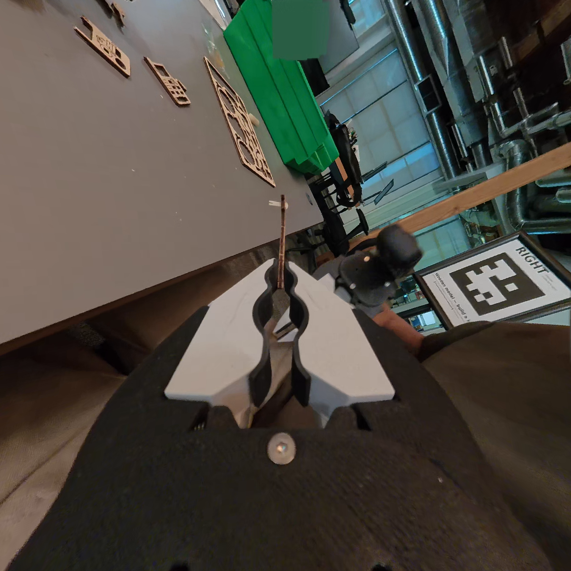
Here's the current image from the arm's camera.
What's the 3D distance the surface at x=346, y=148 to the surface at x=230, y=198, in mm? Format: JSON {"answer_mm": 1590}
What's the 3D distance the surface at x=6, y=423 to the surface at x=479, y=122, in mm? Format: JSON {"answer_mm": 5772}
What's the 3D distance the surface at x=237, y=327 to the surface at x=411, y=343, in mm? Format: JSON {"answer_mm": 408}
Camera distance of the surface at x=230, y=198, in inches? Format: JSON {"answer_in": 9.6}
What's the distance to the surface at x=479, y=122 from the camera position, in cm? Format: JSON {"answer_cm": 394.0}
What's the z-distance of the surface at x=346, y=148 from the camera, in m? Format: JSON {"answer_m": 1.545}
